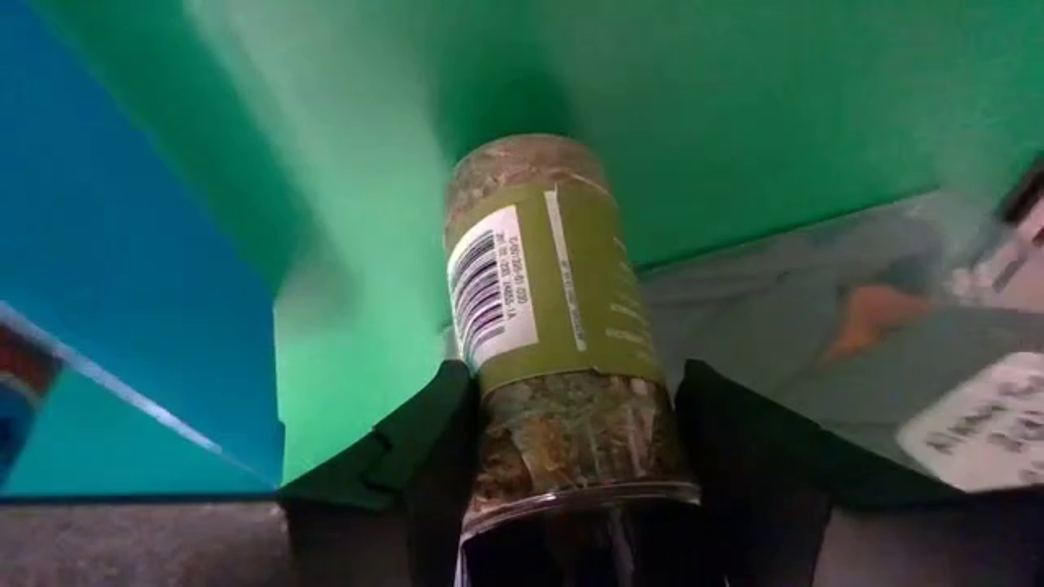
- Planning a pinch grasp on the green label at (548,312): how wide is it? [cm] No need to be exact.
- Roughly 4 cm.
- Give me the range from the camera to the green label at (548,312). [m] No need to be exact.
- I'd say 0.10 m.
